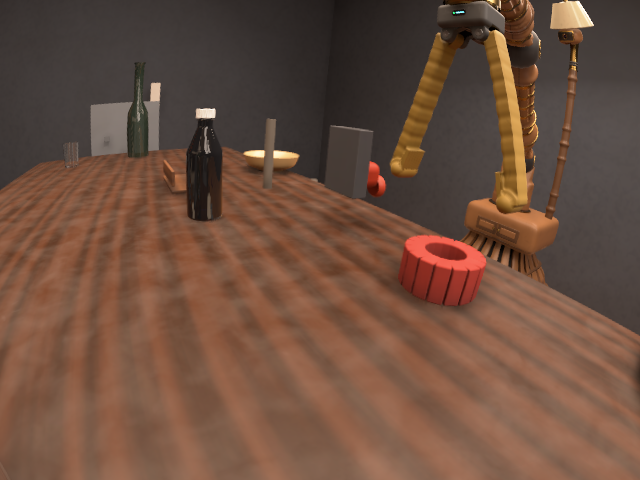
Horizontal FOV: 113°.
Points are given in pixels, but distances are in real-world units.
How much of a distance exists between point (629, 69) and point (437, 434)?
2554 mm

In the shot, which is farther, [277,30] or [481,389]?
[277,30]

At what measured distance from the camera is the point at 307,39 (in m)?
3.69

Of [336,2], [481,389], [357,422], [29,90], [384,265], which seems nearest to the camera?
[357,422]

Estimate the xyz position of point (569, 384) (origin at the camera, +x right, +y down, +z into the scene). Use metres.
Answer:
(0.245, 0.142, 0.231)

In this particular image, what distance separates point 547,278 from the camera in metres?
2.06

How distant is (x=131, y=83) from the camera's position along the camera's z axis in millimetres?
2816

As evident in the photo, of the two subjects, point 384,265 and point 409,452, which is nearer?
point 409,452

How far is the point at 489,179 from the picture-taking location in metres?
2.41

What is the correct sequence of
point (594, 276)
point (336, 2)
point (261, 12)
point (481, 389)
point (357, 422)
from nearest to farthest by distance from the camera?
point (357, 422) → point (481, 389) → point (594, 276) → point (261, 12) → point (336, 2)

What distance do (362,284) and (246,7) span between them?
4.03 m

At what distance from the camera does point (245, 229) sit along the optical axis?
54.4 centimetres

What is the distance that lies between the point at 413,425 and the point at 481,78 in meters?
2.86

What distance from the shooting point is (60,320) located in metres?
0.26

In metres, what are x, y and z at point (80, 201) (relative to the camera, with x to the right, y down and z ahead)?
(-0.568, -0.091, 0.623)

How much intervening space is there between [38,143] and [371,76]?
380.2 centimetres

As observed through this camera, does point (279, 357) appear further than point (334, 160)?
No

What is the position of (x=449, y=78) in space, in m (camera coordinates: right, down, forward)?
(1.173, -1.463, 2.538)

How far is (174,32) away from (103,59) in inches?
33.01

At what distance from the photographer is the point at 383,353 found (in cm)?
28.2

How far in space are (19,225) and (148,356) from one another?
524mm

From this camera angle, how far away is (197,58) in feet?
10.17

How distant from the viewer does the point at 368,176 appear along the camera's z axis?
0.58 meters
